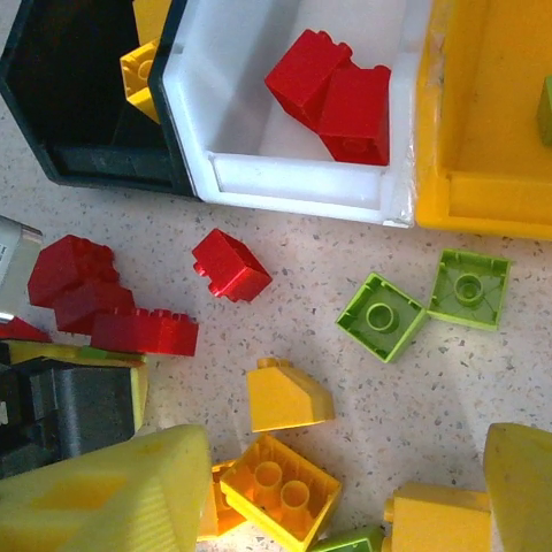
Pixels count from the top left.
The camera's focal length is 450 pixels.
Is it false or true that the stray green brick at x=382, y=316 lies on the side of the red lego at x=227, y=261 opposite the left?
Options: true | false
true
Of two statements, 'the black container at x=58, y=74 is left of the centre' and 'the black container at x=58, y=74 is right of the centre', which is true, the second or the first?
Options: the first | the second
the first
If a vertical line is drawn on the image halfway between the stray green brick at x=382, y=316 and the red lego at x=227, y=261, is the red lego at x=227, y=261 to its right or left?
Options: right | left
left
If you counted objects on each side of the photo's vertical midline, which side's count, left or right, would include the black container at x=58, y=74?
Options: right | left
left
